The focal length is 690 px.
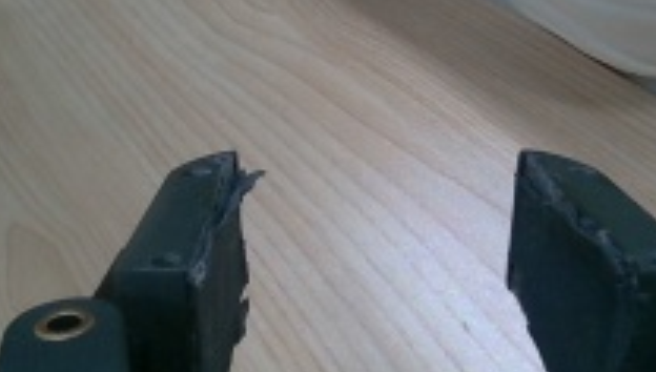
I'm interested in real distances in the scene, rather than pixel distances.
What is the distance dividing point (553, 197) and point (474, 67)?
0.510ft

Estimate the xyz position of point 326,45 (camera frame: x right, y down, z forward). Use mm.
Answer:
(-1, -54, 260)

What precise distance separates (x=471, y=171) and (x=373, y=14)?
0.08 meters

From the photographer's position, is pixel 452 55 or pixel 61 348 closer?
pixel 61 348

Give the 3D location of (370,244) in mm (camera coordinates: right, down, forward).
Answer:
(13, 18, 210)

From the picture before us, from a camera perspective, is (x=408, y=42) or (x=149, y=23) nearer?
(x=408, y=42)

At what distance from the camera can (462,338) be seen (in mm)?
188

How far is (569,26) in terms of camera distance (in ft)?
0.64

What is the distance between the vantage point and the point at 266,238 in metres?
0.22

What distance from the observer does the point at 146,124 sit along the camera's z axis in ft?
0.86

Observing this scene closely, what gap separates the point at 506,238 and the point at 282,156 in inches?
3.20

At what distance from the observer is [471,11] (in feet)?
0.82

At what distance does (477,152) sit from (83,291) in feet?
0.45

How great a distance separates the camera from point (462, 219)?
207 mm

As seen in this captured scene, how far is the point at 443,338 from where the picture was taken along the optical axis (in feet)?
0.62

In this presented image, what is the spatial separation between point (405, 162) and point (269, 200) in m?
0.05

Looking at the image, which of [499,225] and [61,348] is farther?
[499,225]

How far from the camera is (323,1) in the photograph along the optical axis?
0.898ft

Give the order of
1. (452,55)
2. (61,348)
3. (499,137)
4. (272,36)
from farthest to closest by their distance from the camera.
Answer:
(272,36)
(452,55)
(499,137)
(61,348)

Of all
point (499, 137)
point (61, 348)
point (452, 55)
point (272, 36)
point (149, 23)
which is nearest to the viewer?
point (61, 348)

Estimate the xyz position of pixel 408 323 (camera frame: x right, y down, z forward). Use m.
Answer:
(0.023, 0.038, 0.194)

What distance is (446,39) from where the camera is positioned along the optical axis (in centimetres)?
24.7

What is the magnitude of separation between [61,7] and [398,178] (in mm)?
195
